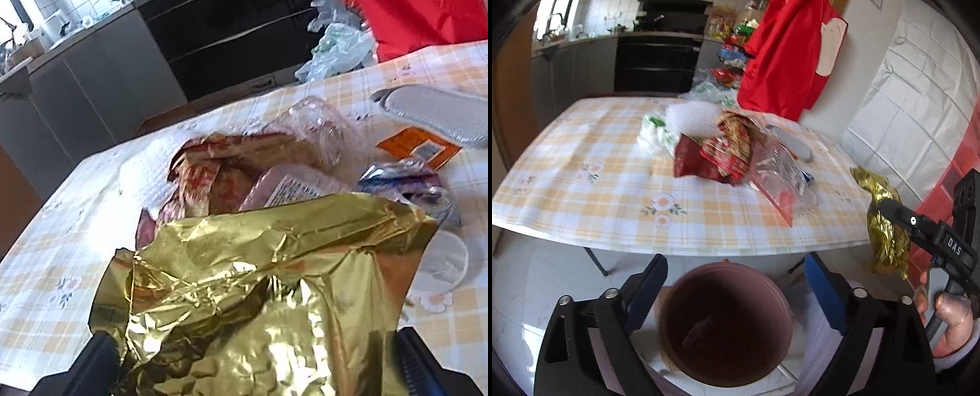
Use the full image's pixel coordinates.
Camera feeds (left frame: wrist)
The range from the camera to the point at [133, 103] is 239 cm.
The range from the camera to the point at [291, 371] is 9 cm.
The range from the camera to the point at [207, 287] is 11 cm.
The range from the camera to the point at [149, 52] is 219 cm.
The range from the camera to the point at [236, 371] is 10 cm.
